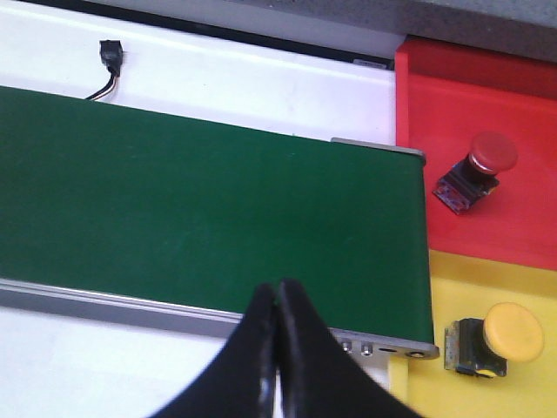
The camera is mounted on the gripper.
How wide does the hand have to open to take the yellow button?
It measures about 3.8 cm.
